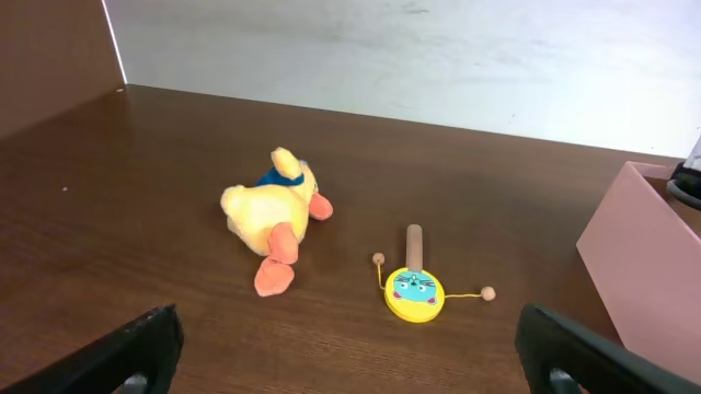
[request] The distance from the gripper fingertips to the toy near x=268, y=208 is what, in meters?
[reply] 0.22 meters
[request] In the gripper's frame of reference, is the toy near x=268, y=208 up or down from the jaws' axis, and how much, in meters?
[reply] down: 0.07 meters
